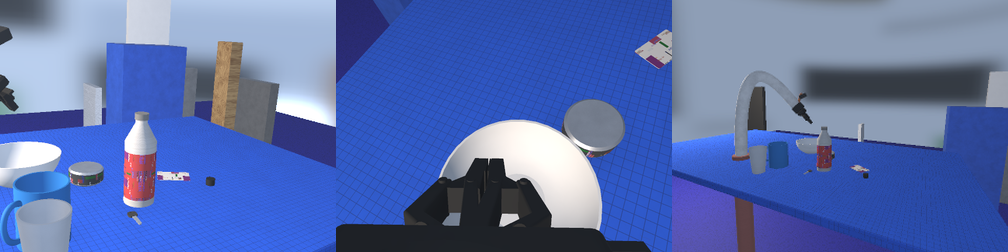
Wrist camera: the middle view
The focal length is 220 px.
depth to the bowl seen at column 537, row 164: 12.7 inches
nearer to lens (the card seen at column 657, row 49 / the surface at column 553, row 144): the surface at column 553, row 144
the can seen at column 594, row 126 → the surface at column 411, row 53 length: 15.3 inches
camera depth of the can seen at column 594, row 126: 12.4 inches
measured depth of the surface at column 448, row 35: 18.8 inches
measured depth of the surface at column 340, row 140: 15.3 inches
